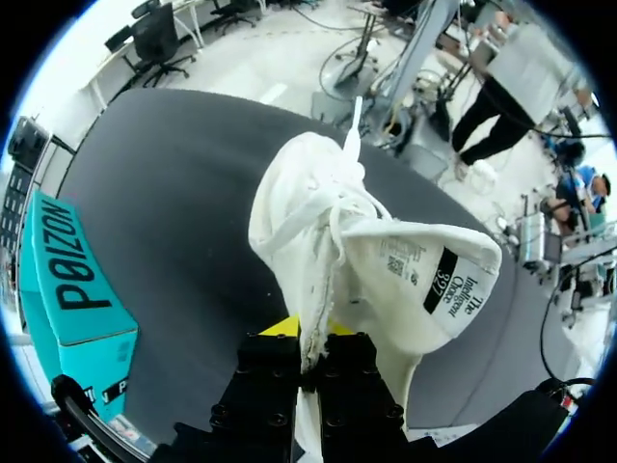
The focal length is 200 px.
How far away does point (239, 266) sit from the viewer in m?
0.229

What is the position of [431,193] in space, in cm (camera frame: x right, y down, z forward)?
(17.9, -6.5, 25.8)

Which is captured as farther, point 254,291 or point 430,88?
point 430,88

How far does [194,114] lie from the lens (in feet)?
0.900

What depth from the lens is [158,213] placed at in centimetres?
23.8

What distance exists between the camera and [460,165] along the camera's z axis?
113.3 centimetres

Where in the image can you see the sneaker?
[333,241]

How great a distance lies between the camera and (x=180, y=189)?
0.805 ft

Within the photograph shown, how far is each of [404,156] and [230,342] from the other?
3.513ft

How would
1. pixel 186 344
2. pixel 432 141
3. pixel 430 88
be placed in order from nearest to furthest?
pixel 186 344 → pixel 432 141 → pixel 430 88

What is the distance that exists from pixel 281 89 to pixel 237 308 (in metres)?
1.589

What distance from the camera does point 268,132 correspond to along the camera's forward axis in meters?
0.266

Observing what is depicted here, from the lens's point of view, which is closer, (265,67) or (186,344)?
(186,344)

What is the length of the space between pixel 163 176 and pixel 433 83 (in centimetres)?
218.1

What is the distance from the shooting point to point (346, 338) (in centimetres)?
9.2

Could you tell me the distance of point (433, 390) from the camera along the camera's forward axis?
0.661 ft

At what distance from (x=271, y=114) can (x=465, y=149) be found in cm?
150.0

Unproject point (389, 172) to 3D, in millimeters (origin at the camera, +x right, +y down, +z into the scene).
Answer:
(112, -92, 261)
